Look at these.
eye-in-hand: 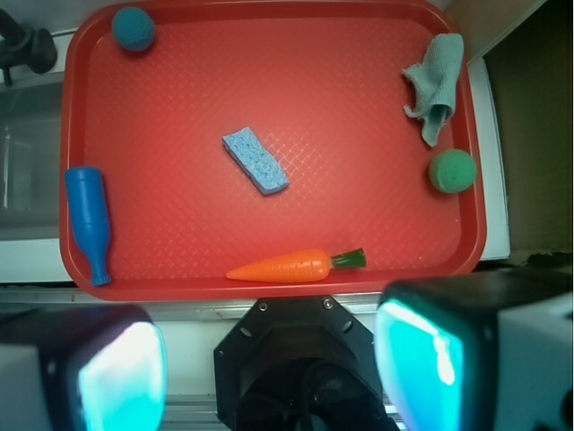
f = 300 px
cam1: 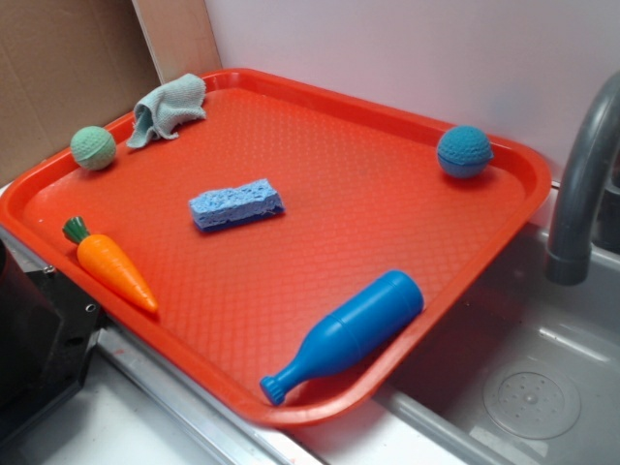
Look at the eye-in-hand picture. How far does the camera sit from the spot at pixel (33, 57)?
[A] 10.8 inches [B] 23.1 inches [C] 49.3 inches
A
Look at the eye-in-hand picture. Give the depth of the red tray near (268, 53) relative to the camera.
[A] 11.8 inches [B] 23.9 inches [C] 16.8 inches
A
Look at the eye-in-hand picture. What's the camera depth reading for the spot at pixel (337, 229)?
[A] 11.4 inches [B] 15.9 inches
A
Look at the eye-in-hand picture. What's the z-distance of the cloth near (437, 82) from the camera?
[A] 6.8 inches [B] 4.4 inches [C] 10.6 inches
C
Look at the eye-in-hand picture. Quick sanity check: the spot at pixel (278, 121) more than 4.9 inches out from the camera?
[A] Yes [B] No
A
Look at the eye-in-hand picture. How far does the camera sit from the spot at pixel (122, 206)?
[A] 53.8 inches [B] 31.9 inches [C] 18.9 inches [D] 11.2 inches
D
